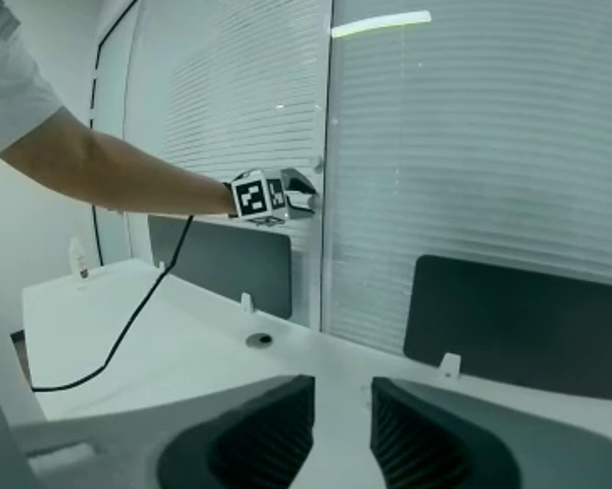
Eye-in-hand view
The camera's distance to point (435, 123) comes out to 42.2 centimeters.
The offset in depth of point (186, 76) relative to point (540, 168) is 50.4 centimeters.
The camera's distance to point (420, 220) comes out to 46.9 centimeters.
Measured from the camera, point (131, 193) is 33.5 centimeters away.
In camera coordinates, point (361, 77) has a depth of 48.7 centimeters.
From point (361, 77) to point (435, 123) it is 19.3 centimeters.
From where the picture was taken, point (477, 69) is about 35.6 centimeters away.
